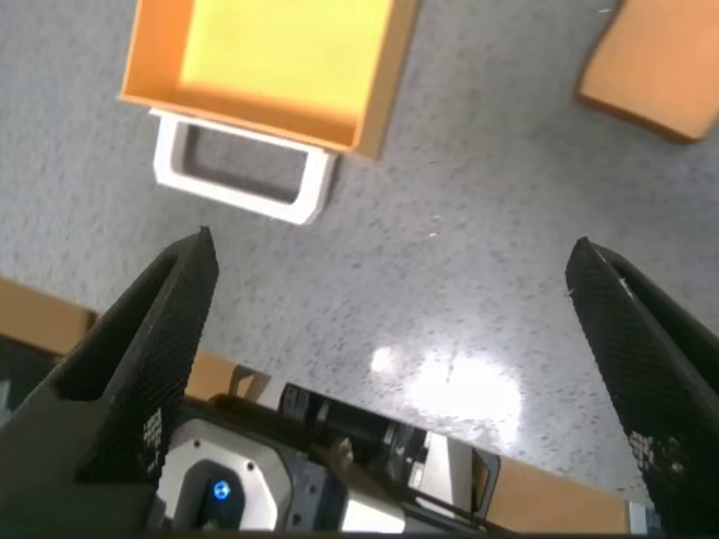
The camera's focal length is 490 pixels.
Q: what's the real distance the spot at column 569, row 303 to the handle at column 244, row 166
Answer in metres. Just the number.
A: 0.274
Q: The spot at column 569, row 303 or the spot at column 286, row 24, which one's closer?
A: spot at column 569, row 303
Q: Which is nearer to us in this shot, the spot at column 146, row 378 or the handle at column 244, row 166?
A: spot at column 146, row 378
